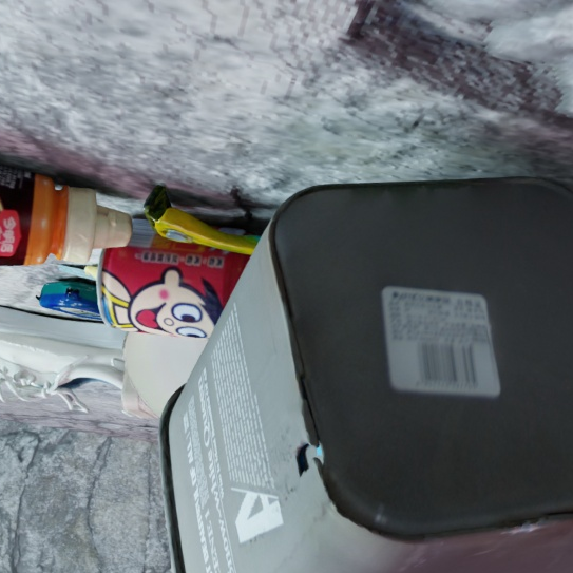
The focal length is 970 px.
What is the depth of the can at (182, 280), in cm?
56.1
